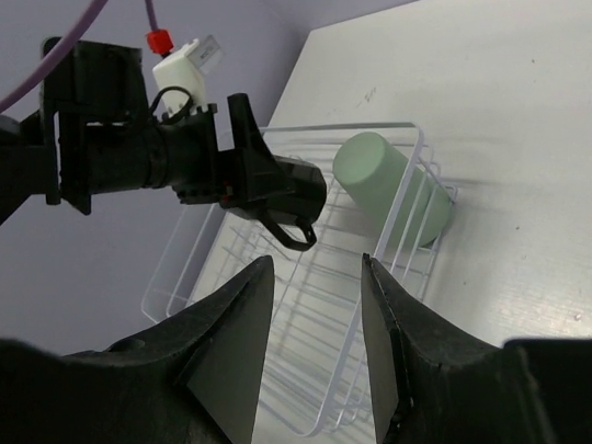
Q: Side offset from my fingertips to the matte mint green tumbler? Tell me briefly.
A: About 1.6 inches right, I think.
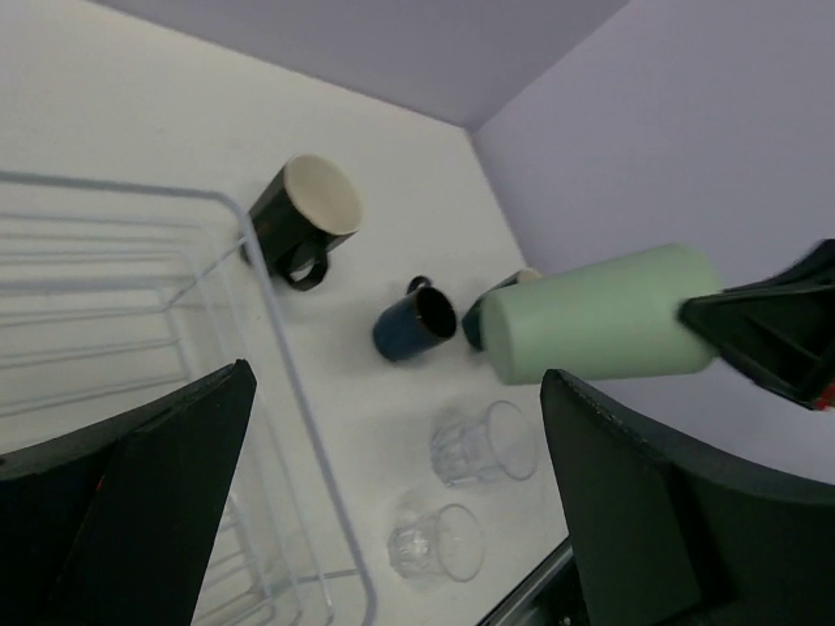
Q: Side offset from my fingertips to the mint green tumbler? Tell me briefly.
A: About 4.4 inches right, I think.
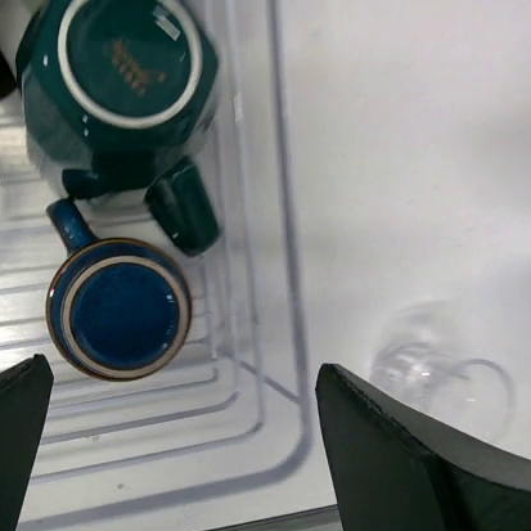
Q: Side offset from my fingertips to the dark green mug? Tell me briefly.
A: About 0.9 inches left, I think.
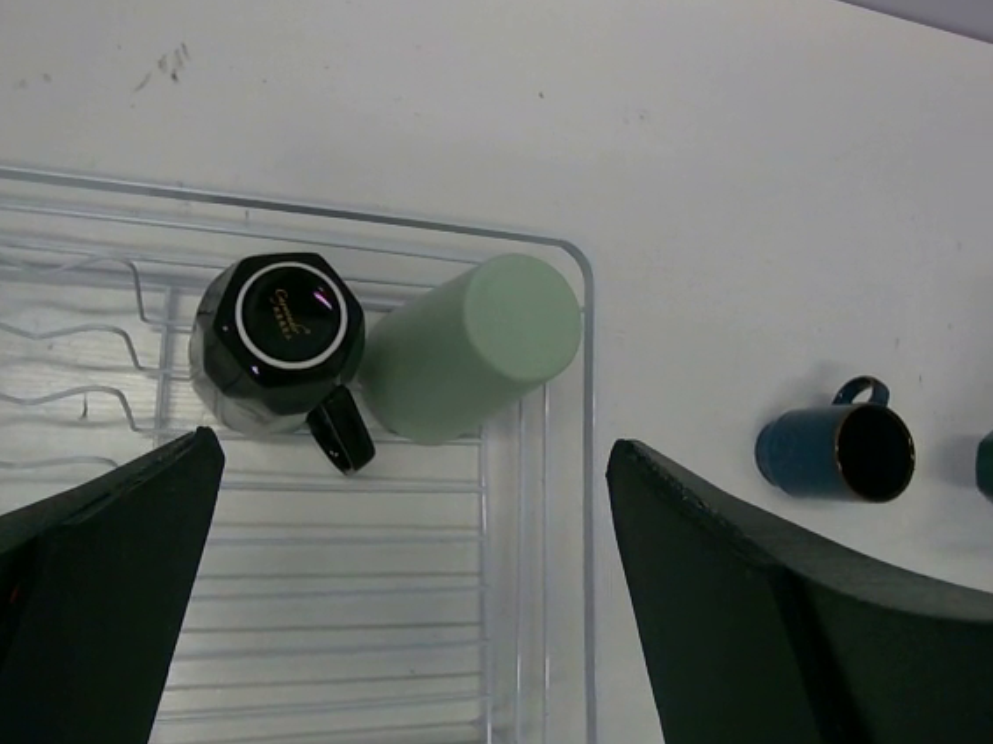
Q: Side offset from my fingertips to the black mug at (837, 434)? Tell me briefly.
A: About 9.9 inches right, I think.
